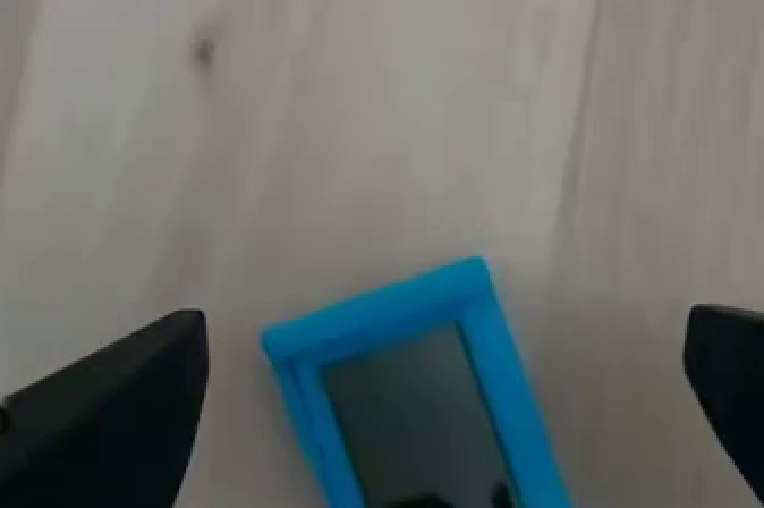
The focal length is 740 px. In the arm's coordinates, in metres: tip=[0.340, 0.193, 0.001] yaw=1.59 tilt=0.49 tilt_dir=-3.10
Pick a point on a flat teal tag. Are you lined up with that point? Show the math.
Flat teal tag: pixel (436, 459)
Going straight down, the gripper lands at: (459, 343)
Error right in the picture: about -0.003 m
Error up in the picture: about -0.017 m
Picture right, in the arm's axes = (cos(yaw), sin(yaw)) = (cos(1.59), sin(1.59)) = (-0.019, 1.000)
Picture up, in the arm's axes = (-sin(yaw), cos(yaw)) = (-1.000, -0.019)
Move = error right * picture right + error up * picture up = -0.003 * (-0.019, 1.000) + (-0.017) * (-1.000, -0.019) = (0.017, -0.003) m
Goal = tip + move = (0.340, 0.193) + (0.017, -0.003) = (0.357, 0.190) m
Length of the move = sqrt(0.017^2 + (-0.003)^2) = 0.017 m
Lined up (within 0.02 m)? 0.017 < 0.02, so yes
